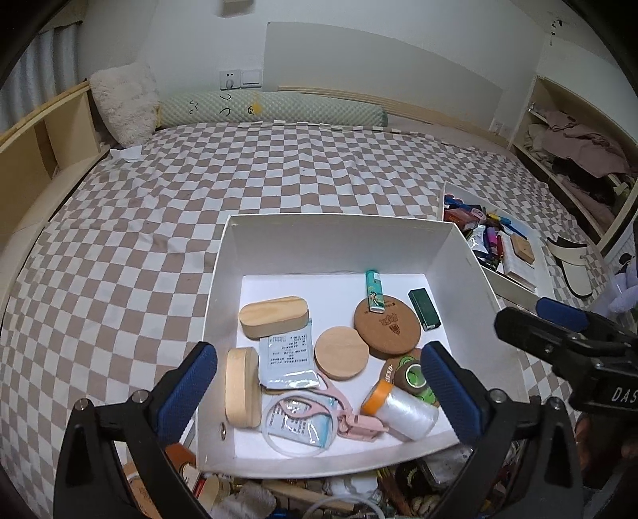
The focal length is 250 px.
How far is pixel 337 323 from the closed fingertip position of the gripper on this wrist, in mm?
196

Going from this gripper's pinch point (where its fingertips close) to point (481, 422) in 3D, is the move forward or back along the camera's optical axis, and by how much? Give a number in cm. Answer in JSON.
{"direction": "back", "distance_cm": 7.6}

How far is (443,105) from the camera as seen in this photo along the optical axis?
2.752ft

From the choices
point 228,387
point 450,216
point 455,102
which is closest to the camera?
point 228,387

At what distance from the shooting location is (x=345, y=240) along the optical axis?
12.47 inches

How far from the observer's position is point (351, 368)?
0.885ft

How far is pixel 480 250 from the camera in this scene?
1.393ft

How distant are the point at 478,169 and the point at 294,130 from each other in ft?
2.237

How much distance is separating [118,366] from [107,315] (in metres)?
0.088

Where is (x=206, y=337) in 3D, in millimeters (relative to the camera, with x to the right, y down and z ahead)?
(-90, 52, 183)

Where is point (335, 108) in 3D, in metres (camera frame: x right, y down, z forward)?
(0.069, -0.602, 0.747)

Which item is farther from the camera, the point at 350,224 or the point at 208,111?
the point at 208,111

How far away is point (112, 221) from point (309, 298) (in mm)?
444

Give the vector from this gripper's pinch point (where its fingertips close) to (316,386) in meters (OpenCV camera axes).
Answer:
(0.001, 0.088, 0.116)

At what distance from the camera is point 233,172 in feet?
1.709

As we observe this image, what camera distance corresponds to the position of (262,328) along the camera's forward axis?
28.3 cm

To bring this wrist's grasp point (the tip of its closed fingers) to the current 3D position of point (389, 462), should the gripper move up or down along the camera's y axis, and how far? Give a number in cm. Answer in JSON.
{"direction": "down", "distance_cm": 10.1}

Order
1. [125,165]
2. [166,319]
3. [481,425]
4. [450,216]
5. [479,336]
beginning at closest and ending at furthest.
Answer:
[481,425] < [479,336] < [166,319] < [450,216] < [125,165]

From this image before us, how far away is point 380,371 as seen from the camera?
0.283m

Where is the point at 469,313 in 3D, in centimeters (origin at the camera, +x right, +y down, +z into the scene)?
(20.1, 5.3, 27.5)

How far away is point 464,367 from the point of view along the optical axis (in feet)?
0.898

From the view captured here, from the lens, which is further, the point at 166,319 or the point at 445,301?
the point at 445,301

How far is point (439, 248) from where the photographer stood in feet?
1.112

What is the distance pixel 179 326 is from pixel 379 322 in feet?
0.887

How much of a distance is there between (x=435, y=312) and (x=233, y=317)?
0.935 ft

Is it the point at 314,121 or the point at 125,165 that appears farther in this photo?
the point at 314,121

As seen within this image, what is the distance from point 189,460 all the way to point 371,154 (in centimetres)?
78.2
